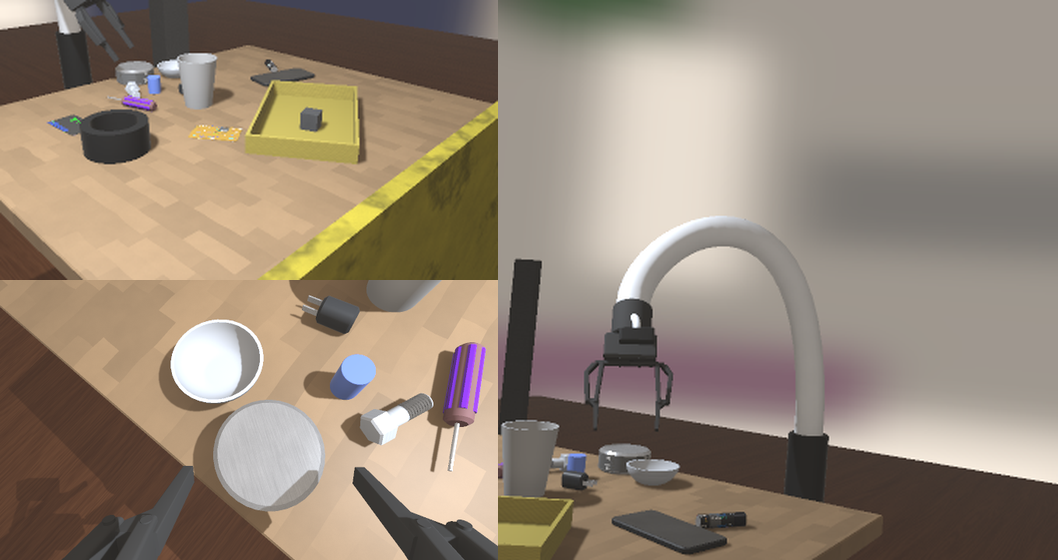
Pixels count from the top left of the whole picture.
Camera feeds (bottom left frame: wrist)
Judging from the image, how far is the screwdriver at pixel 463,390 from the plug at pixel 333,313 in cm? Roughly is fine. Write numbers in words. Thirteen centimetres
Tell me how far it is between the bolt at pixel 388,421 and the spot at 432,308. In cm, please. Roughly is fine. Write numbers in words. Fifteen centimetres
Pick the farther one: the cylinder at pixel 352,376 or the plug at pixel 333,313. The plug
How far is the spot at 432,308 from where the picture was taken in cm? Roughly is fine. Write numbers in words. Twenty-four centimetres
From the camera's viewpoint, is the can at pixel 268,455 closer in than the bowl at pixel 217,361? Yes
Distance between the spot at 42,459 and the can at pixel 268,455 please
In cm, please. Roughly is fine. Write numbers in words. One hundred twenty centimetres
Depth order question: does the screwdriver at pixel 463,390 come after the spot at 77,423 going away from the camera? No
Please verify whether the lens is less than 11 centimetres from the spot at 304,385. No
